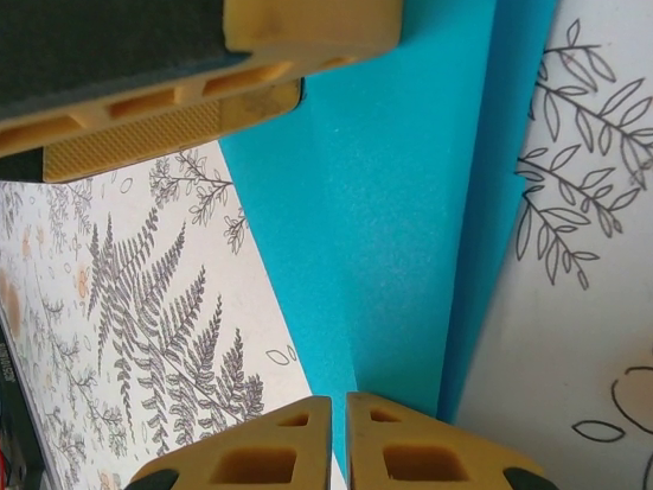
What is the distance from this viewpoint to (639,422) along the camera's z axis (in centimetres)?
6.4

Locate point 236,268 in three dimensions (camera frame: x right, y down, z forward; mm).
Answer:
(-26, 7, 135)

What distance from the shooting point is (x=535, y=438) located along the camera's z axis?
0.07m

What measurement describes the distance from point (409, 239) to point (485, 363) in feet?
0.08

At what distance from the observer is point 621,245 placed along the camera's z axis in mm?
65

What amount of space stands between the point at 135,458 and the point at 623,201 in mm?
202

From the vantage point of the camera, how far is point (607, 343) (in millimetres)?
67

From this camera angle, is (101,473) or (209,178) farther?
(101,473)

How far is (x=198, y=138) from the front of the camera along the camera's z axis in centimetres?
10.8

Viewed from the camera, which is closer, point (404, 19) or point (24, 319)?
point (404, 19)

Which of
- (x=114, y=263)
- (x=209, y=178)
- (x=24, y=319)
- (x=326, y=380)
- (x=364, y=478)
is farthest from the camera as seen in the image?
(x=24, y=319)

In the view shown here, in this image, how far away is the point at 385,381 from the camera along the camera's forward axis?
9.3 cm

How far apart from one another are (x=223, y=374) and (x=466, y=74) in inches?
4.31

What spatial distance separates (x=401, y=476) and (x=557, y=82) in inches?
2.60

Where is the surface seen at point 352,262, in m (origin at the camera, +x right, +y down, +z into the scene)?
(0.005, 0.004, 0.095)

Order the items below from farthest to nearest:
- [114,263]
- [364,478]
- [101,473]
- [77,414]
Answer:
[77,414] > [101,473] > [114,263] > [364,478]

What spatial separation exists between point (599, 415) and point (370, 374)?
0.04 meters

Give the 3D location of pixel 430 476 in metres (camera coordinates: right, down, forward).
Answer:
(0.017, 0.037, 0.073)

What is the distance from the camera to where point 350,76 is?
8.6 cm

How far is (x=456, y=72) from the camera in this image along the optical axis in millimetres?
75

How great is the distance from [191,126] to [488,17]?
66 millimetres

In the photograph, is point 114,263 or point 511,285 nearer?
point 511,285

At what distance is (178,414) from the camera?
0.540ft
